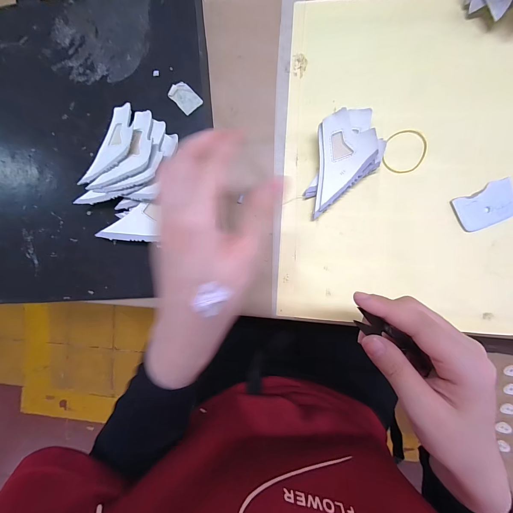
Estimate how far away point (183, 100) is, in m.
0.266
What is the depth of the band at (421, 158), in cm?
26.7
